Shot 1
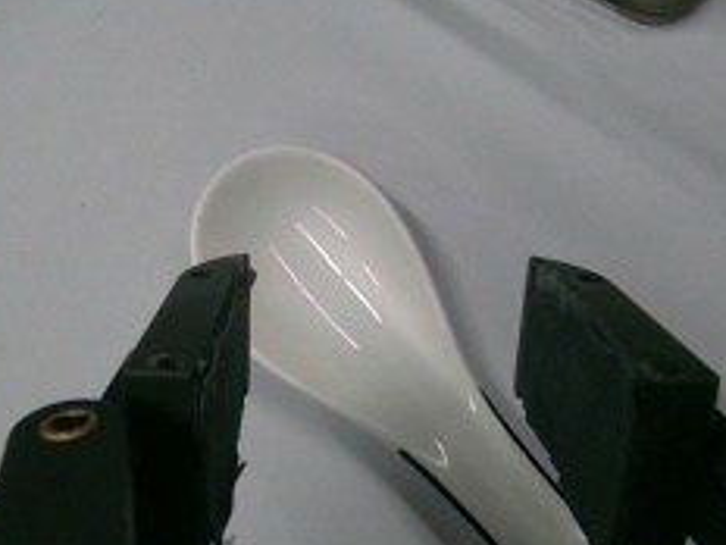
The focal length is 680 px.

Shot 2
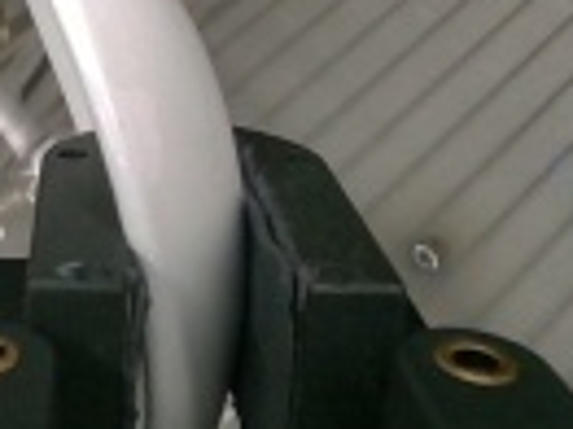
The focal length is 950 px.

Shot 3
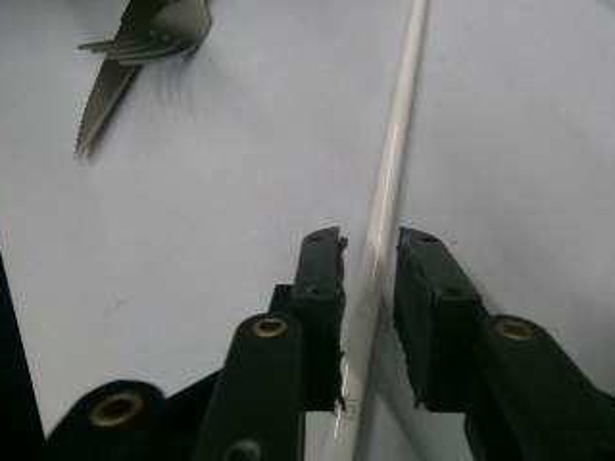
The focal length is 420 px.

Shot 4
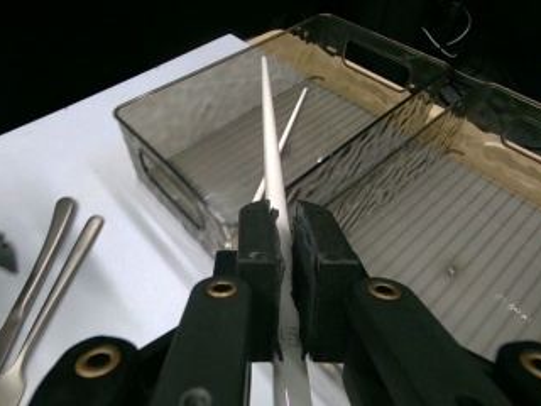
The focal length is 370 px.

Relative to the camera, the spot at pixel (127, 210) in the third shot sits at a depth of six inches.
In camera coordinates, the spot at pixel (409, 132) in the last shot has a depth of fourteen inches.
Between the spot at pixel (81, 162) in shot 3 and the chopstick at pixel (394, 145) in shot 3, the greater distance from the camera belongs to the spot at pixel (81, 162) in shot 3.
